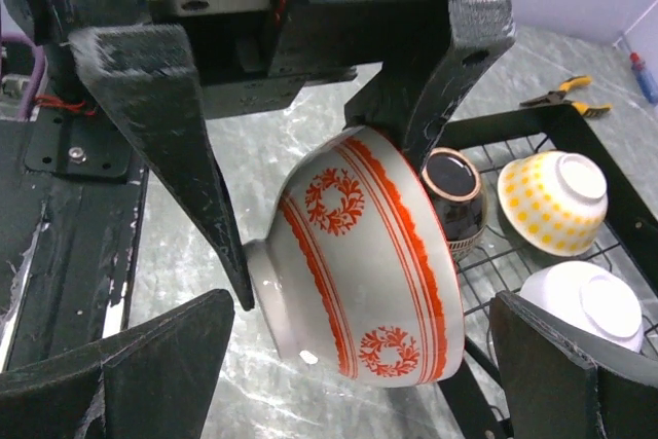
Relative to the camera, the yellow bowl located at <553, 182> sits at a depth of 42.4 cm.
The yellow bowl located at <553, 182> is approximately 10.1 cm in width.
